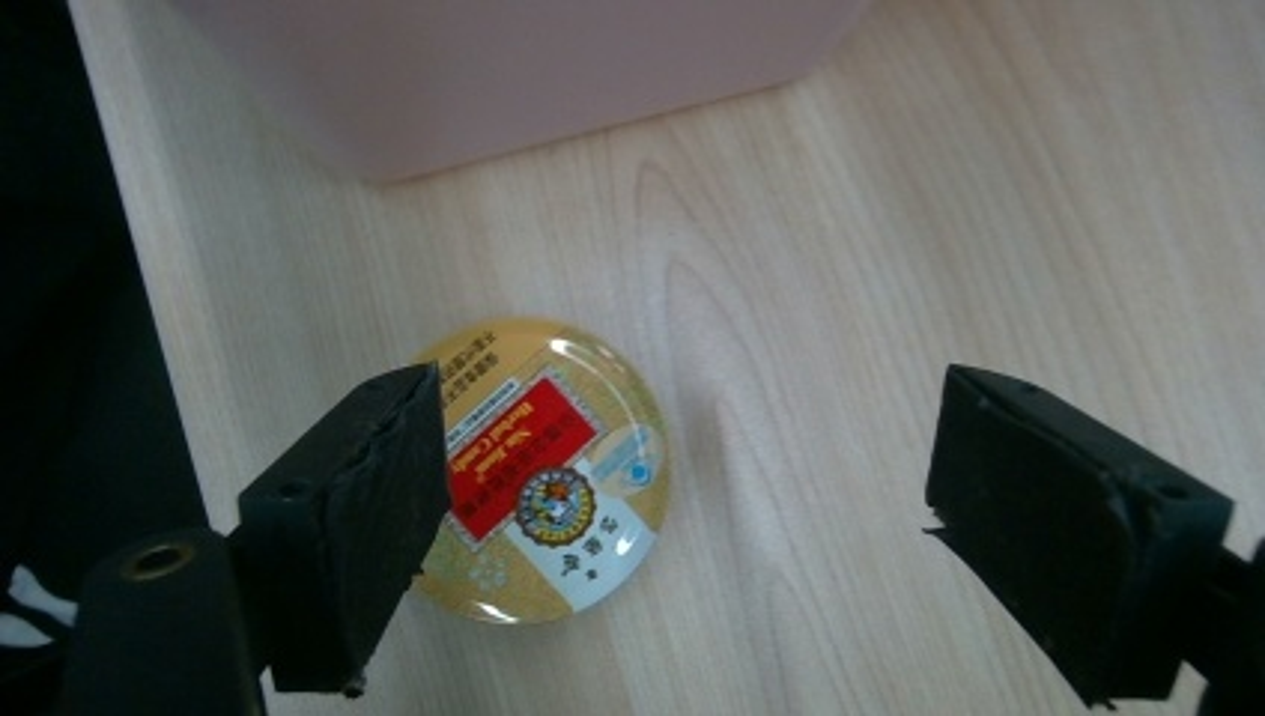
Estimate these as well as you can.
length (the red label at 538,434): 3.5 cm
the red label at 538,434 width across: 1.5 cm
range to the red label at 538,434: 15.0 cm
